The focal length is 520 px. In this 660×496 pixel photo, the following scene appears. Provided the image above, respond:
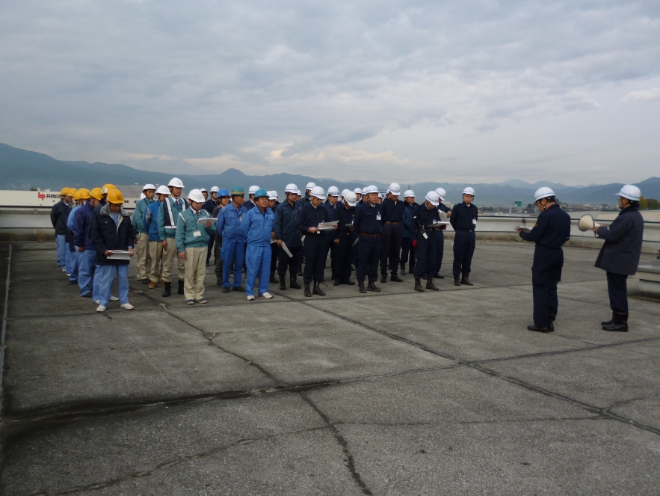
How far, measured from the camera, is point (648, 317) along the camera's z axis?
27.5 feet

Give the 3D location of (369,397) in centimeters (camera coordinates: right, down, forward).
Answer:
(35, 132, 459)

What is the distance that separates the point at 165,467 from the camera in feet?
10.8

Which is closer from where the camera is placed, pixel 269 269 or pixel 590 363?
pixel 590 363

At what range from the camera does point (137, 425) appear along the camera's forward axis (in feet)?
12.8

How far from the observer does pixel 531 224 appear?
2461 cm

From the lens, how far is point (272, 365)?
17.9ft

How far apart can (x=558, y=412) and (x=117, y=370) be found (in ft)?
13.4

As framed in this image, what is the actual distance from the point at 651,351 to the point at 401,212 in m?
6.50

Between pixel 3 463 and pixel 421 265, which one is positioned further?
pixel 421 265

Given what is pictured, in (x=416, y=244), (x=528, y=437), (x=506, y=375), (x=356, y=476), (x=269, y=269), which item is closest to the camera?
(x=356, y=476)

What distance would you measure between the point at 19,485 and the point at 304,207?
7618 millimetres

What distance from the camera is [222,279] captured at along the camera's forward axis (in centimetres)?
1093

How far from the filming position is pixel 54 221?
39.6 feet

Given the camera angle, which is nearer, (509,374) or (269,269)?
(509,374)

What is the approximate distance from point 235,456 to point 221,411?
2.56 ft

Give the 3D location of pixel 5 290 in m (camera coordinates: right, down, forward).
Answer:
(-6.03, 0.79, 9.51)

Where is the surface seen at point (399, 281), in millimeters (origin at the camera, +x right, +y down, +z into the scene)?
(1600, 778, 12049)

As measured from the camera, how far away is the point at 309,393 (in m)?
4.65

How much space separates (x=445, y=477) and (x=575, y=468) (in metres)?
0.90

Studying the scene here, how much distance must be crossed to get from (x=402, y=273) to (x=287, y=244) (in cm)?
401

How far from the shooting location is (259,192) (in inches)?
374

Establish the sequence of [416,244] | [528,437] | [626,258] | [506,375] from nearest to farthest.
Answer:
[528,437] < [506,375] < [626,258] < [416,244]
